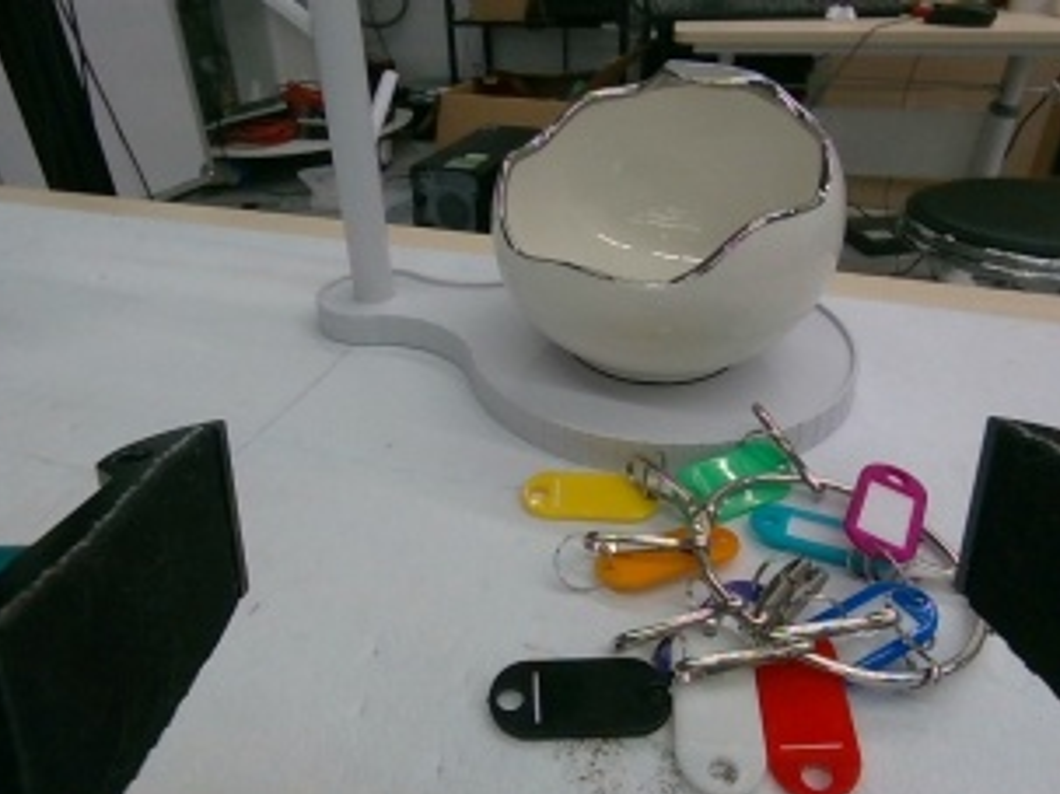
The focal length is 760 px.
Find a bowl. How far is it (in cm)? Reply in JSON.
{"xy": [669, 225], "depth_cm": 34.0}
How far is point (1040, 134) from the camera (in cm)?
202.1
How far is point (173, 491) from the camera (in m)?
0.08
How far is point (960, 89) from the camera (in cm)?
202.6
